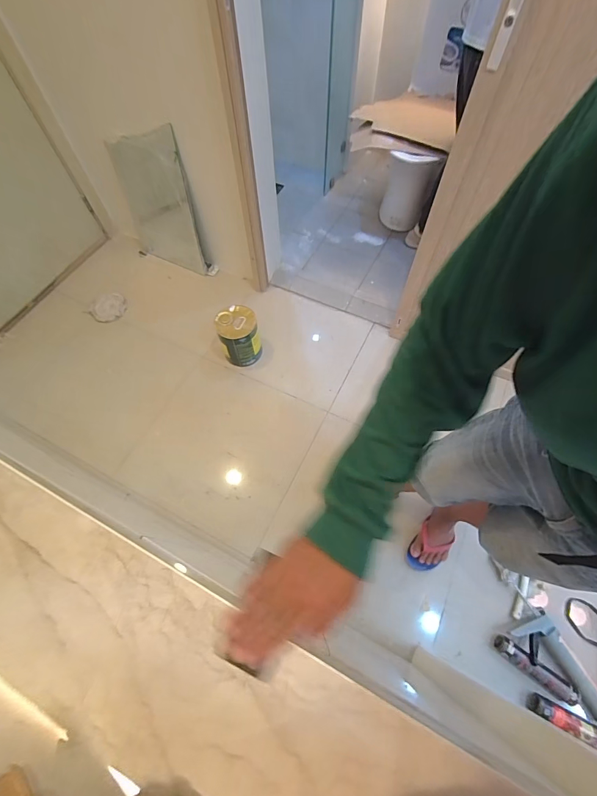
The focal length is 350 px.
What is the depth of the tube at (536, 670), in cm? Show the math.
Opposite edges: (493, 639), (579, 703)
True span ≈ 30.5 cm
Span in the image = √((579 - 493)² + (703 - 639)²) = 107 px
Distance from the camera = focal length · true span / span in the image = 350 · 30.5 / 107 = 99.8 cm
